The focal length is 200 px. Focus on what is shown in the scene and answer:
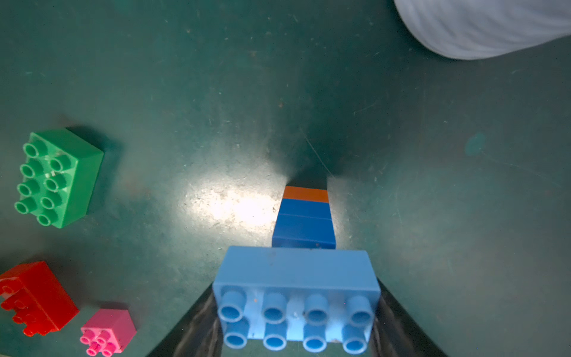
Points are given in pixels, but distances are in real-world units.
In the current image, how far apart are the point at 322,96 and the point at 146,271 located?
0.219 meters

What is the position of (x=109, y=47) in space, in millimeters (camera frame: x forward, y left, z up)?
(135, 121, 81)

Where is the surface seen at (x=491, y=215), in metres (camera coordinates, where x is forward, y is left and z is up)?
(0.149, -0.150, -0.028)

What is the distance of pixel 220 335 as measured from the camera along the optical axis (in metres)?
0.081

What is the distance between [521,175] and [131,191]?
0.967 feet

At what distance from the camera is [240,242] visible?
174mm

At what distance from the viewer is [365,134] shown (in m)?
0.138

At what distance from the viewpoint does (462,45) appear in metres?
0.102

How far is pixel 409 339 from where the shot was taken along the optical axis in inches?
2.45

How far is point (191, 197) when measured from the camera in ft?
0.539

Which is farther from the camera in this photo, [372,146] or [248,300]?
[372,146]

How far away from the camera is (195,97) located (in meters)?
0.140

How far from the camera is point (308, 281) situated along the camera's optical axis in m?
0.077

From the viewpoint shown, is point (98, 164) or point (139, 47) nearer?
point (139, 47)

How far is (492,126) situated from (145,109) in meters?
0.238

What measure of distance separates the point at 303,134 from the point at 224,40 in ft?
0.249

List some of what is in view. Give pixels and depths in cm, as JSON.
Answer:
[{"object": "long light blue brick", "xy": [297, 278], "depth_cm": 7.8}]

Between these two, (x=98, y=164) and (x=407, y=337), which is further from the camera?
(x=98, y=164)
